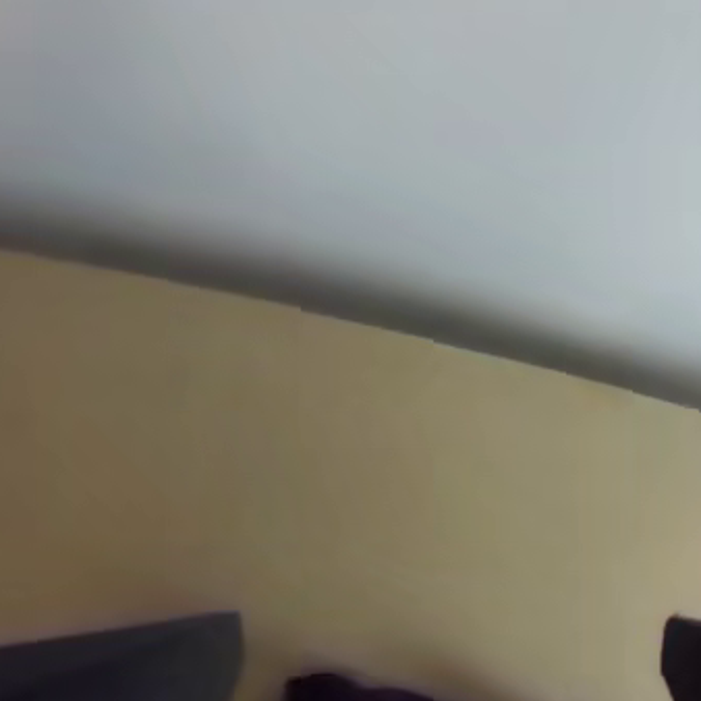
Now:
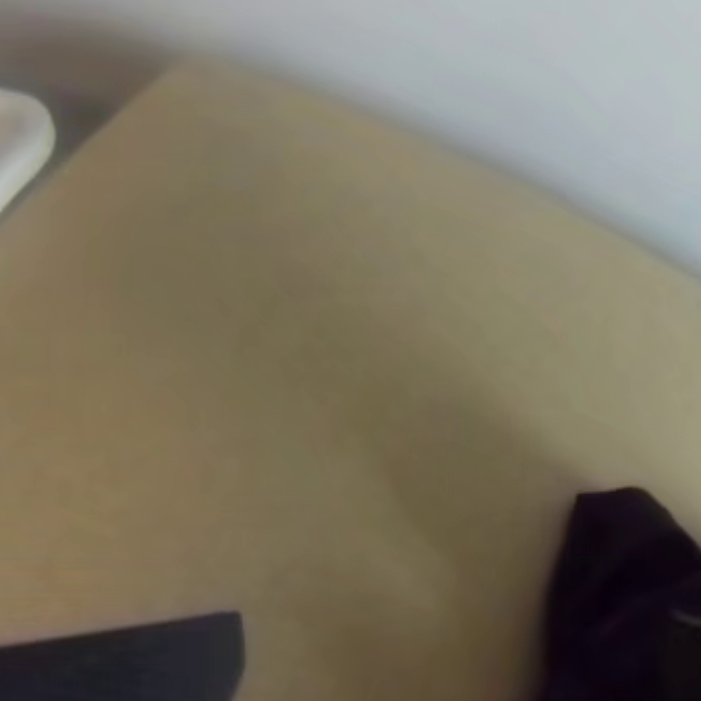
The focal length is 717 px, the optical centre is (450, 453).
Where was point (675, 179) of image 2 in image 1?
[401, 217]
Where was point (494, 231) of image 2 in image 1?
[185, 368]
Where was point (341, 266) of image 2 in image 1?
[25, 479]
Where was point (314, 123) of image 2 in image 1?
out of view
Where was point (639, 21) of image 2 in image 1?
[322, 64]
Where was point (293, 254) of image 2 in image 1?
out of view
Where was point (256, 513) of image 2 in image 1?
out of view
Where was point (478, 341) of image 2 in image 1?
[173, 523]
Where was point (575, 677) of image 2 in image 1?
out of view
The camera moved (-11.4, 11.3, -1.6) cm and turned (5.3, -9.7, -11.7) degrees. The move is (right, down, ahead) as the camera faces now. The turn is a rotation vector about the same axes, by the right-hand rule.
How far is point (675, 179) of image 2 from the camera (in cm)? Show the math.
In image 1: (401, 217)
Lens distortion: too large to triangulate
Estimated depth ≈ 59.9 cm
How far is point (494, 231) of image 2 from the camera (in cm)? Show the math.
In image 1: (185, 368)
Lens distortion: too large to triangulate
Estimated depth ≈ 47.5 cm
